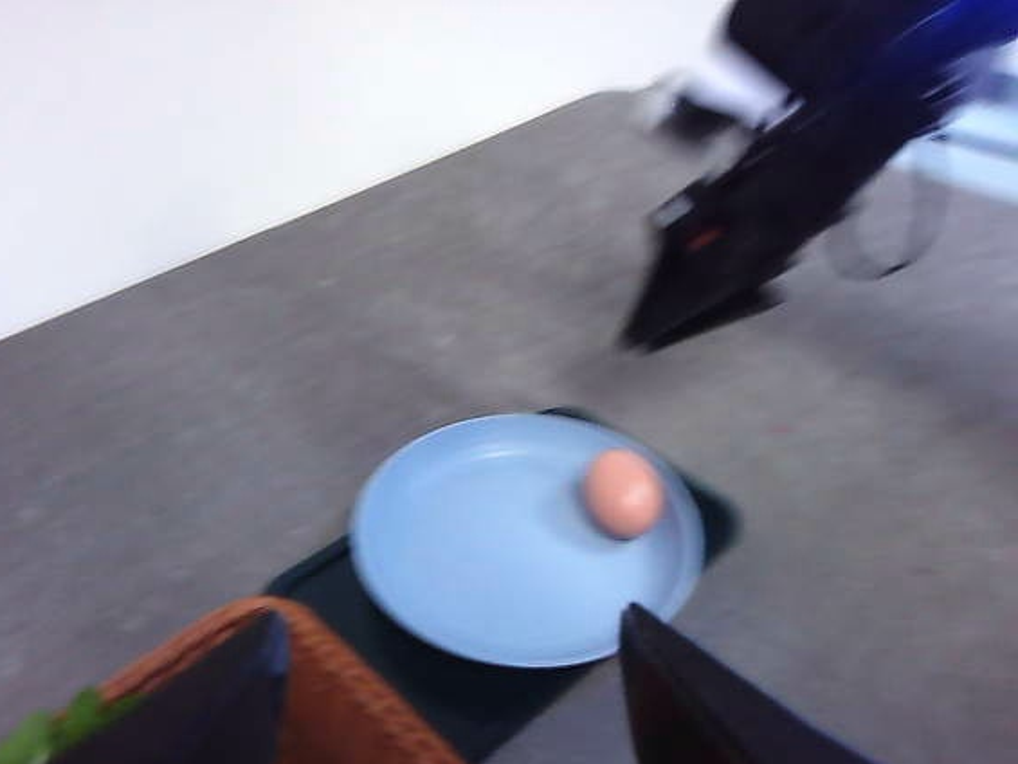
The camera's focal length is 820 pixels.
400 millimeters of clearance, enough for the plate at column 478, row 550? yes
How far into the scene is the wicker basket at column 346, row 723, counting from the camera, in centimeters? ~38.2 centimeters
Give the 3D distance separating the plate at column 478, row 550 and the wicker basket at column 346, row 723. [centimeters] ~15.4 centimeters
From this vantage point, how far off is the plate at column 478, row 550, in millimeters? ~507 millimeters
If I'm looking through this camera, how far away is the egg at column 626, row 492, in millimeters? ~505 millimeters
